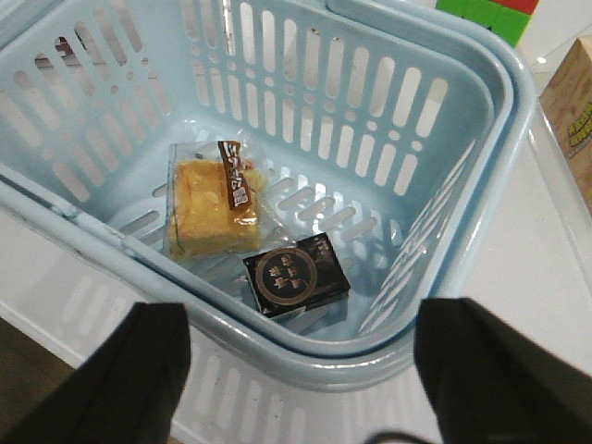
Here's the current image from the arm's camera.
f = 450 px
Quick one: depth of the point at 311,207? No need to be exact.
Close to 42 cm.
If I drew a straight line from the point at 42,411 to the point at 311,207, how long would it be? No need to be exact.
About 36 cm.
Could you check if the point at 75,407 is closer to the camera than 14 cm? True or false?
True.
